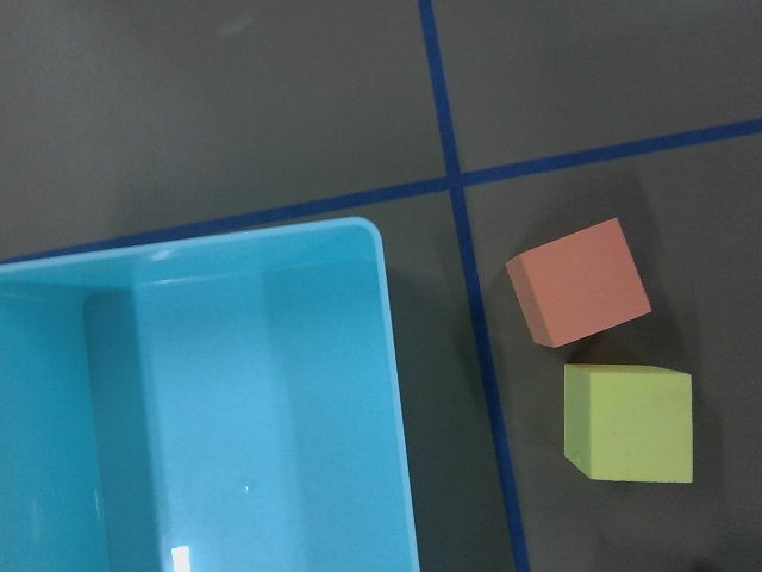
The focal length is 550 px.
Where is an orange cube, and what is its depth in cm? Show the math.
Location: (578, 286)
Opposite edges: (560, 238), (595, 332)
Size in the image = √((595 - 560)² + (332 - 238)²) = 100 px
True size ≈ 6.1 cm
Distance from the camera = focal length · true size / size in the image = 550 · 6.1 / 100 = 33.5 cm
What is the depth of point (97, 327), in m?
0.405
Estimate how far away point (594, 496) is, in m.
0.386
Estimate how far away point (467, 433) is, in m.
0.392
